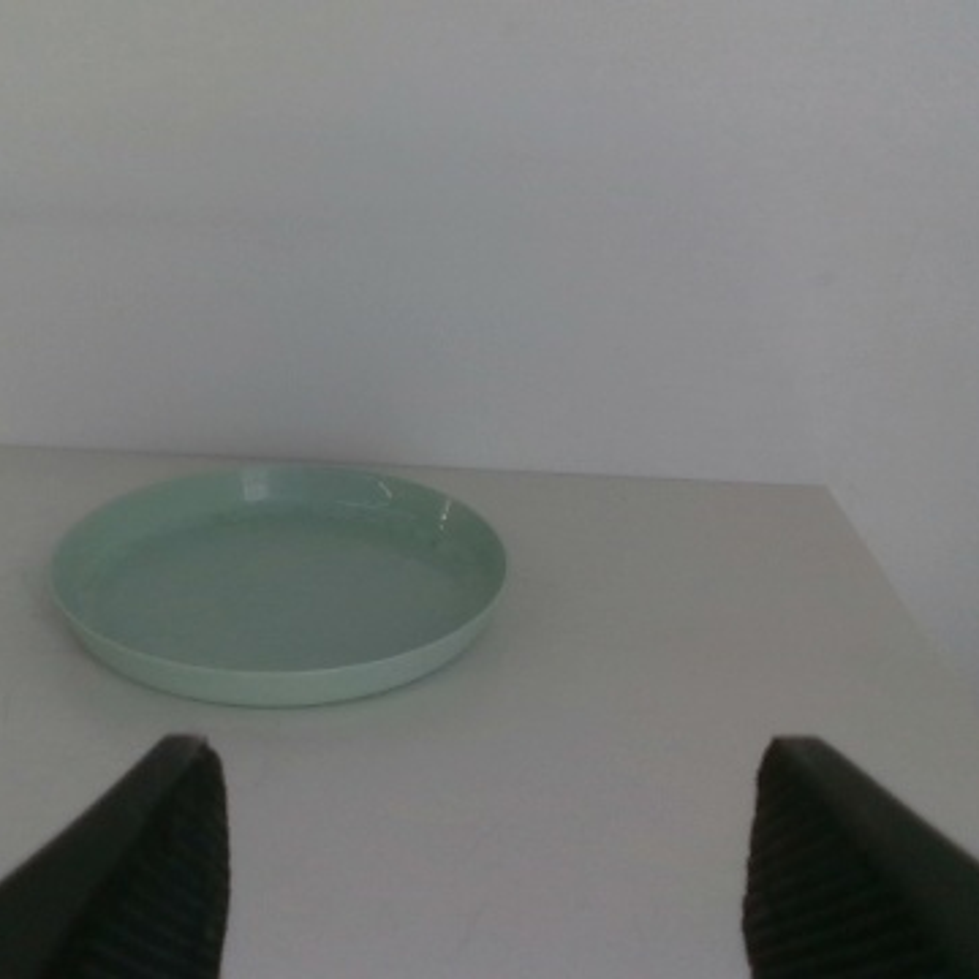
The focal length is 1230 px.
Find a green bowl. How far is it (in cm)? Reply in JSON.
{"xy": [273, 586], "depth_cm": 52.8}
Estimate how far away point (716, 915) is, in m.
0.350
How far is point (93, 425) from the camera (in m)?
0.655
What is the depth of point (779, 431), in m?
0.636
